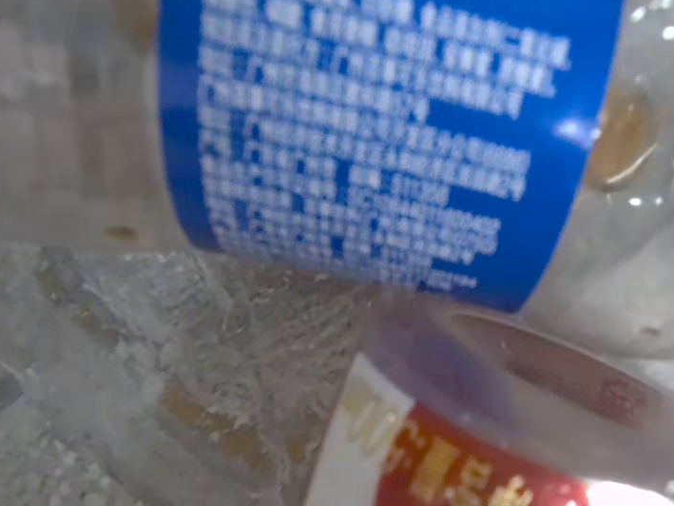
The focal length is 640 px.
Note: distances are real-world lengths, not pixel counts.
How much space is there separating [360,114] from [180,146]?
20 millimetres

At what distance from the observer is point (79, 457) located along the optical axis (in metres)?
0.132

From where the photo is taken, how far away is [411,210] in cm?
6.9

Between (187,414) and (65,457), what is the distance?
0.023 meters

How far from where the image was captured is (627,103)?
0.209 feet

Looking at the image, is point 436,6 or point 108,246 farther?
point 108,246

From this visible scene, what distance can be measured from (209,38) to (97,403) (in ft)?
0.274

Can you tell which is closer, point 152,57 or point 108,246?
point 152,57

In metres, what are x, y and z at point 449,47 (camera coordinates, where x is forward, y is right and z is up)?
(0.062, 0.011, 0.019)

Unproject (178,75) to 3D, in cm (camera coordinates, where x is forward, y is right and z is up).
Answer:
(7.0, -1.5, 1.6)

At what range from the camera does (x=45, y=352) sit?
13.0 cm

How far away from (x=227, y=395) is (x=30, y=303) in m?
0.037

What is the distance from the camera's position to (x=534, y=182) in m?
0.065

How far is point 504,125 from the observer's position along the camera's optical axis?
2.49 inches

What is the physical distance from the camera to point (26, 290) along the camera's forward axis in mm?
130

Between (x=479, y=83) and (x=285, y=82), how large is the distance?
0.019m

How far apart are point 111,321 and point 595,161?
9.4 cm

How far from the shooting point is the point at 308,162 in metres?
0.069

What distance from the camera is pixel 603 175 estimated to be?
0.066 meters

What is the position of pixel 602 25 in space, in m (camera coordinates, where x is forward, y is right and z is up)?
(0.061, 0.027, 0.021)
